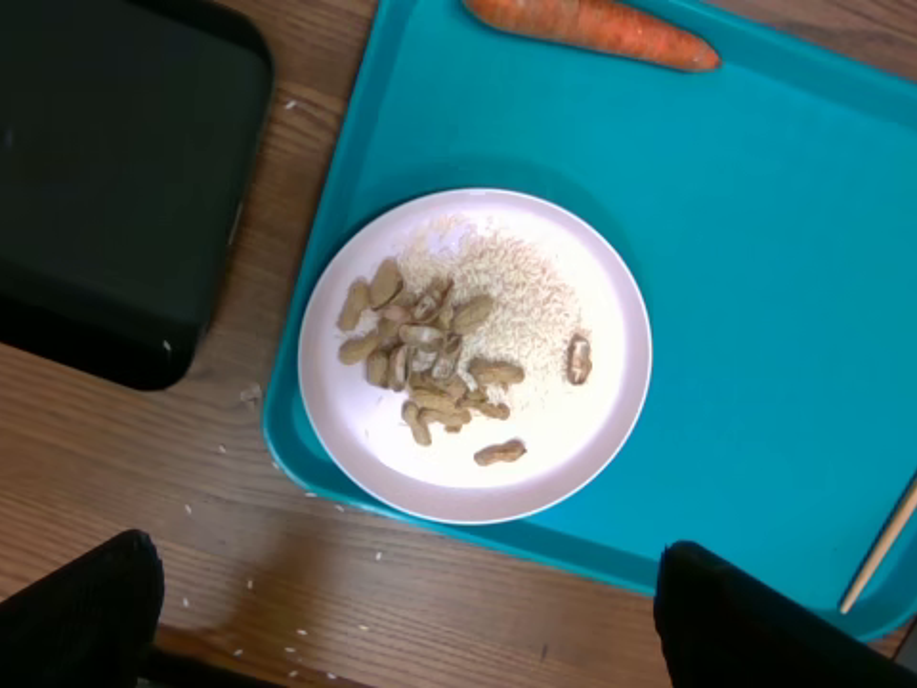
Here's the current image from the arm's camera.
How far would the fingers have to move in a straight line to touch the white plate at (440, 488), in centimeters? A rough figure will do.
Roughly 27 cm.
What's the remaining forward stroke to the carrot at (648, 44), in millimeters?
249 mm from the fingertips.
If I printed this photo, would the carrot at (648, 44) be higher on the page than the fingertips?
Yes.
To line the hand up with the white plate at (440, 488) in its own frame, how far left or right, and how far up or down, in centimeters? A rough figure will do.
It's 2 cm to the right and 16 cm down in the gripper's frame.
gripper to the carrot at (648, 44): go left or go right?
Right!
